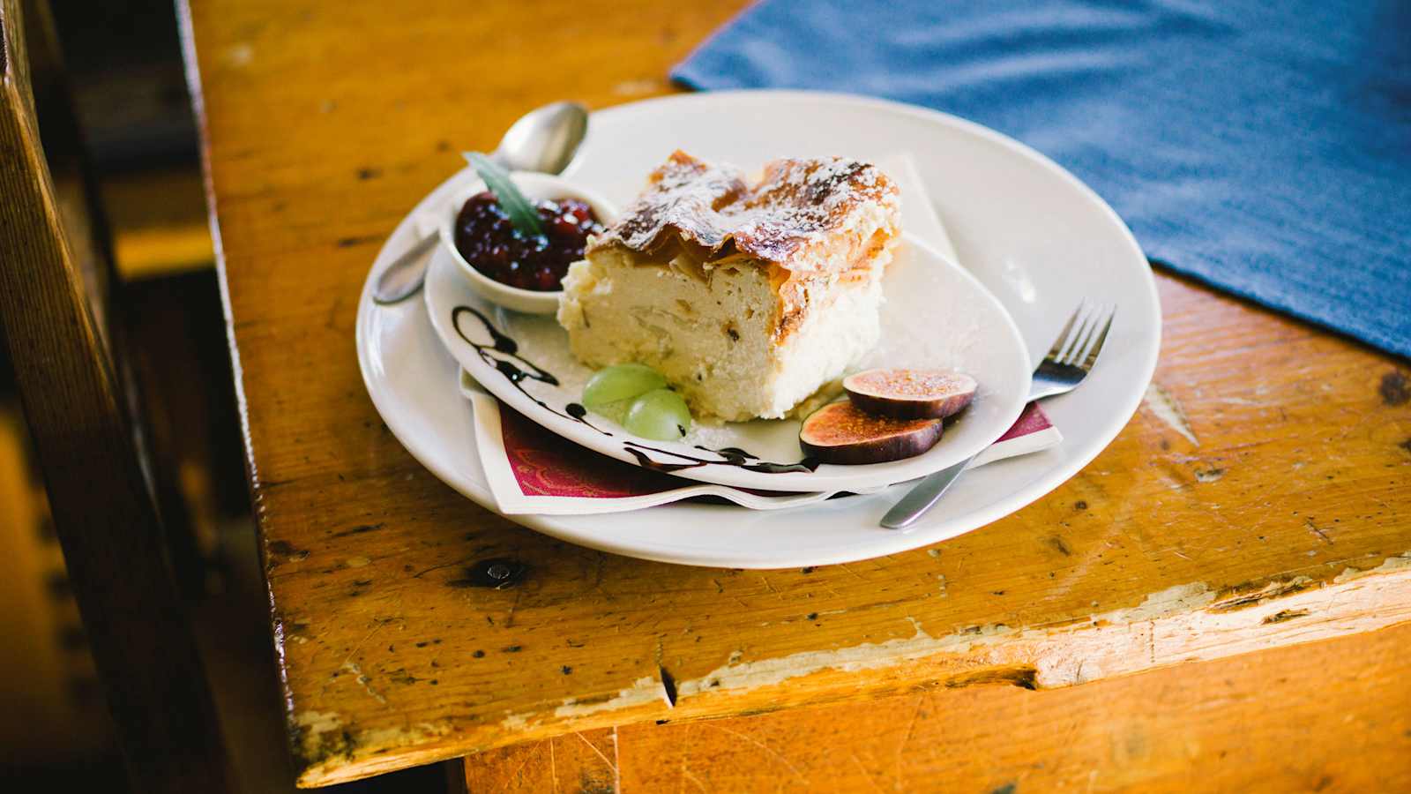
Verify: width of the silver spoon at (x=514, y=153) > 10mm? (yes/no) yes
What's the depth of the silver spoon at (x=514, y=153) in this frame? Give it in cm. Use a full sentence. The camera is separated from the silver spoon at (x=514, y=153) by 61.5cm.
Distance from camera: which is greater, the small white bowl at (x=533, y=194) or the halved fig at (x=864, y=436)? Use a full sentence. When the small white bowl at (x=533, y=194) and the halved fig at (x=864, y=436) are compared by camera distance, the farther is the small white bowl.
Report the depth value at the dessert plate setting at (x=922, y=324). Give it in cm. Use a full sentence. The dessert plate setting at (x=922, y=324) has a depth from the camera of 51.1cm.
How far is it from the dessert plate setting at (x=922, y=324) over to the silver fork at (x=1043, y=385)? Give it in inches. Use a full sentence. Between the dessert plate setting at (x=922, y=324) and the silver fork at (x=1043, y=385), the distance is 2.1in.
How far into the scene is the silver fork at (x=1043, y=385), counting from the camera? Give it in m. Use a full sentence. Measured from the camera, the silver fork at (x=1043, y=385) is 0.478m away.
